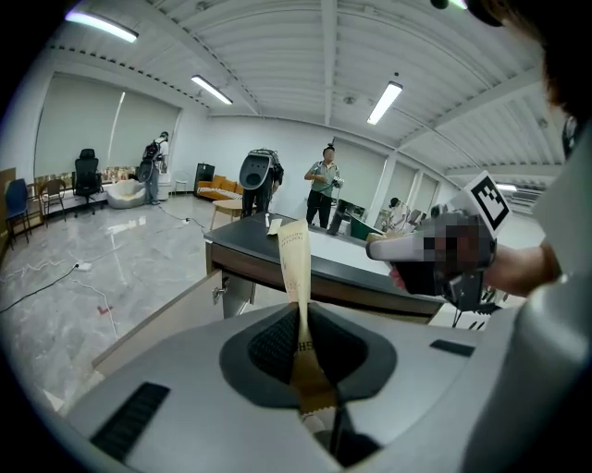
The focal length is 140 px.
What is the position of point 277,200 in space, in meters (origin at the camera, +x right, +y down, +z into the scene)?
(-0.562, -0.970, 3.767)

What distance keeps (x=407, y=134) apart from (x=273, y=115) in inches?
132.17

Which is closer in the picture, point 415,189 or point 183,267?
point 183,267

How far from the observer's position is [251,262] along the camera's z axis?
0.330 metres

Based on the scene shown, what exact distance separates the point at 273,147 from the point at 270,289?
3.663 meters

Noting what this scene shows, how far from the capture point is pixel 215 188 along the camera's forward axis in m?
3.493

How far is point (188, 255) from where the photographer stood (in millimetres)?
1326

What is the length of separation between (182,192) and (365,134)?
528.2cm

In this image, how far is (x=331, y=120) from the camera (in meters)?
2.884

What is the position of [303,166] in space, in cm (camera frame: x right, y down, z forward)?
(14.4, -183.6, 347.5)

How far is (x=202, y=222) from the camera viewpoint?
2.171 metres

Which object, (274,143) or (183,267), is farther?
(274,143)

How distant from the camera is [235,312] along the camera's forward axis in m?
0.615

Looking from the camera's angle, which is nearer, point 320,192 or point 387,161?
point 320,192

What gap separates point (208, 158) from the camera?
3.620 meters

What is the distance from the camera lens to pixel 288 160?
3471 millimetres

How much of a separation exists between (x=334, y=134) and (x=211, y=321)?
4232mm

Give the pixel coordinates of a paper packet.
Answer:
(293,254)
